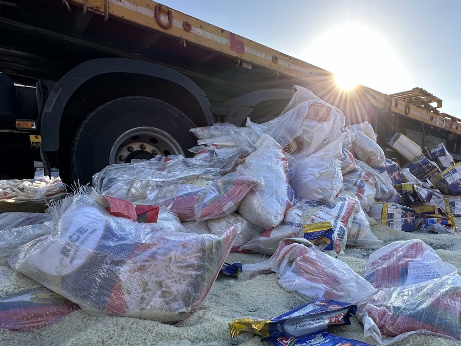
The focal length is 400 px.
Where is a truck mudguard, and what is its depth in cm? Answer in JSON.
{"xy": [103, 69], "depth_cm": 285.4}
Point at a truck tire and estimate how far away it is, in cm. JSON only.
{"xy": [128, 135], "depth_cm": 295.8}
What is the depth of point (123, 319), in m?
1.463
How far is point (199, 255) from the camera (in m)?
1.608
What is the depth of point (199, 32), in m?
3.134
